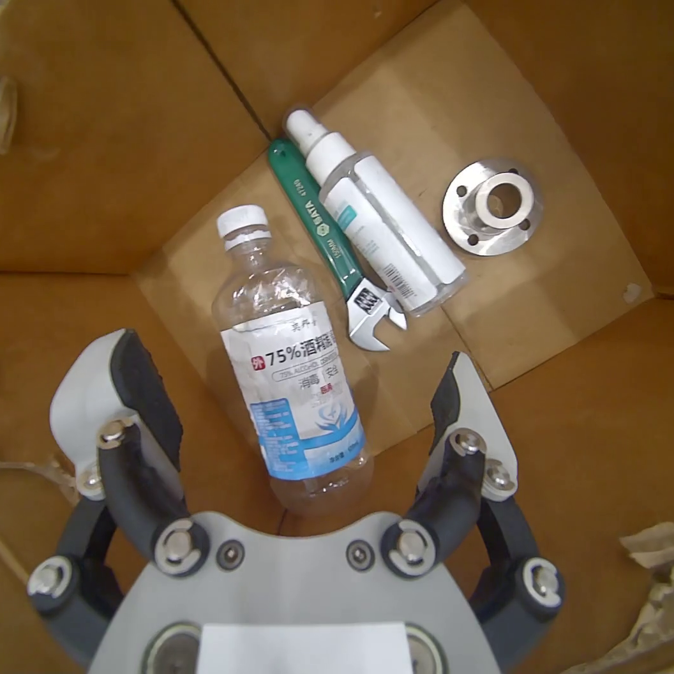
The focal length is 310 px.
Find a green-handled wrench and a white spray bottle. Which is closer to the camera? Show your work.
Green-handled wrench: pixel (319, 221), depth ≈ 19.8 cm
White spray bottle: pixel (385, 224), depth ≈ 16.5 cm
Depths: 16.5 < 19.8
Closer: white spray bottle
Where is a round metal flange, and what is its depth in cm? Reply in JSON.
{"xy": [491, 208], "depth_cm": 18.2}
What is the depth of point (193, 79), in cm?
12.2
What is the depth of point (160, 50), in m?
0.103
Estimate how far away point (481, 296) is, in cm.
19.4
